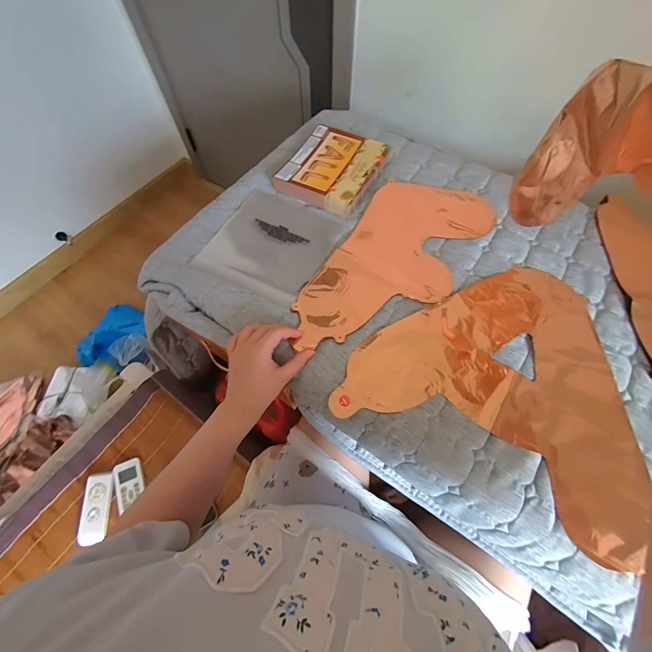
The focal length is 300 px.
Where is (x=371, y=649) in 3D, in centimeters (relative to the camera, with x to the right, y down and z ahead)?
(3.1, 21.7, 20.8)

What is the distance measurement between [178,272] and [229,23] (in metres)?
1.367

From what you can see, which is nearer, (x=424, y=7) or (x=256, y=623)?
(x=256, y=623)

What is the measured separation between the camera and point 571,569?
1.163 ft

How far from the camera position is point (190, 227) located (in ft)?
1.814

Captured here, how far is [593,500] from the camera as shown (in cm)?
39.0

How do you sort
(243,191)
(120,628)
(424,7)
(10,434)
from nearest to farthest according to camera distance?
(120,628), (243,191), (424,7), (10,434)

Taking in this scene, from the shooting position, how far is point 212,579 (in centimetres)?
21.9

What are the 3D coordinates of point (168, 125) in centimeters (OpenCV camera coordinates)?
(-88.8, -113.4, 169.0)

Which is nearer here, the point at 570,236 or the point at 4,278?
the point at 570,236

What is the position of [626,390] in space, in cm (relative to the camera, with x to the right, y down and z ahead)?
(42.4, 9.0, 42.4)

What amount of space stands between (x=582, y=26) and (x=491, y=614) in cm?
104.2

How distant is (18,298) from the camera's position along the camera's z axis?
1.224 metres

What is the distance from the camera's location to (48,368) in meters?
1.148

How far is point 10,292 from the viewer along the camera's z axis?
47.43 inches

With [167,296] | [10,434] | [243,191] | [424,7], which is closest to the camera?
[167,296]

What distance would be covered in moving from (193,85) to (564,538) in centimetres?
186.0

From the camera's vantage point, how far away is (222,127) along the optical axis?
1.493 m

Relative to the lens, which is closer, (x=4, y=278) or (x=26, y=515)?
(x=26, y=515)

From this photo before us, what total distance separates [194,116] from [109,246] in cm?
73.8

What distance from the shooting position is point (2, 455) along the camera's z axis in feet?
3.150

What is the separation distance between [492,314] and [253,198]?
47.5 cm
